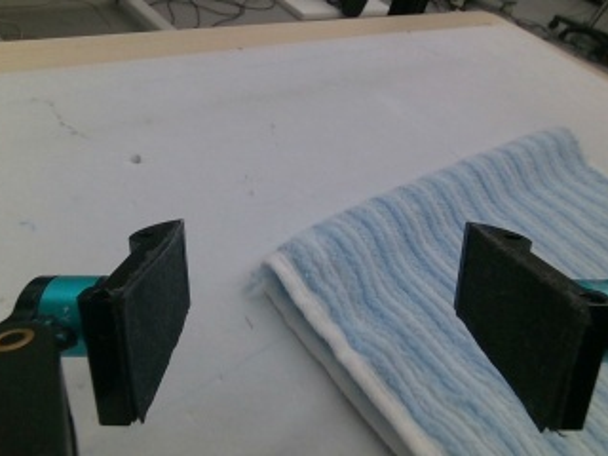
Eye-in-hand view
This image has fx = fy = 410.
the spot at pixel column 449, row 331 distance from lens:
17.8cm
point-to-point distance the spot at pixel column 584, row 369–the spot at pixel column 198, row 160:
18.2cm
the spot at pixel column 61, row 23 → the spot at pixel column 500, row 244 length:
185.6cm
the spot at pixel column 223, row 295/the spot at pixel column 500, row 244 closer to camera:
the spot at pixel column 500, row 244
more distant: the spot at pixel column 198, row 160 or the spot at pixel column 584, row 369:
the spot at pixel column 198, row 160
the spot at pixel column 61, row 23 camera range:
148.7cm
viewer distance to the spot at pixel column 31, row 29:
141.0cm
